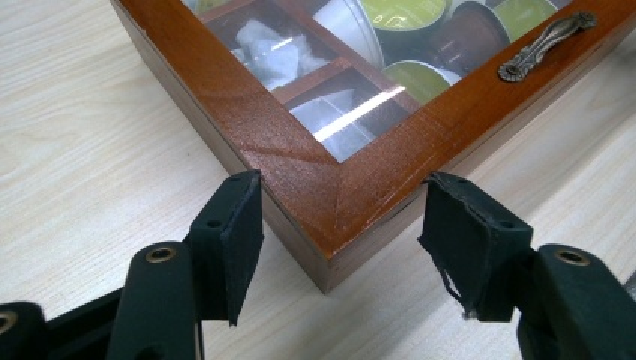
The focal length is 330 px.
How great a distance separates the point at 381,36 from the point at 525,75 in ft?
0.224

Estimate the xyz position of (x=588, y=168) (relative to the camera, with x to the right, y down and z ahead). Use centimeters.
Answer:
(14.9, -0.6, 17.7)

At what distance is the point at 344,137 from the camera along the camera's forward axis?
128 mm

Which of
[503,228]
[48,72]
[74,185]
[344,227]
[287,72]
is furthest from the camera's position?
[48,72]

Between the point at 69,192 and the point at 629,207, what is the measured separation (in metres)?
0.288

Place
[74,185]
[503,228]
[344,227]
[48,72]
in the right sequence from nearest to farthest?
1. [503,228]
2. [344,227]
3. [74,185]
4. [48,72]

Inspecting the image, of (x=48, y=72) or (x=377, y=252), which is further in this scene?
(x=48, y=72)

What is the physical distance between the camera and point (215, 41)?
133 millimetres

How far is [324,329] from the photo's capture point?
5.41 inches

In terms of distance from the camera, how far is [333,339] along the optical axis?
0.136 metres

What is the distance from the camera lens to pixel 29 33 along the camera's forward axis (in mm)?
227

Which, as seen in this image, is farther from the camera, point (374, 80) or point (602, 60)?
point (602, 60)

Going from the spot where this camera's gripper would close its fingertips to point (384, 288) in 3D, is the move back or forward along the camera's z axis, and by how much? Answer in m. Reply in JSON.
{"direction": "forward", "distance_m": 0.032}

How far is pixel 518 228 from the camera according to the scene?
68 mm

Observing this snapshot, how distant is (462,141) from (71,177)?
7.49 inches

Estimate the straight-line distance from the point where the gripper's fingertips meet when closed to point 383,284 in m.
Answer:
0.055

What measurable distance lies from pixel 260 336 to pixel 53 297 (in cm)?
9.4

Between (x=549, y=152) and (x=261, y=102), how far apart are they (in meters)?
0.165

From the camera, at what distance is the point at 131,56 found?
0.708ft

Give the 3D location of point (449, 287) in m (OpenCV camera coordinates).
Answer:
(0.059, 0.048, 0.145)

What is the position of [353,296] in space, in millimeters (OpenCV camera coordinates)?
(16, 52, 144)

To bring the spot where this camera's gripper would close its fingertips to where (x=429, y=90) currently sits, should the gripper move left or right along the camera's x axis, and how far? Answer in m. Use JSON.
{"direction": "right", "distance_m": 0.036}

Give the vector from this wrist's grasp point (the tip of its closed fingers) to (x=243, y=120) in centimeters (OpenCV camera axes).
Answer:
(-3.6, -2.8, 0.1)

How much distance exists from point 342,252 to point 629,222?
0.161m

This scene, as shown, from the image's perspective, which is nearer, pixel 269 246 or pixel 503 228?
pixel 503 228

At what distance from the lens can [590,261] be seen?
0.062 meters

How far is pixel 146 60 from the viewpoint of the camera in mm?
196
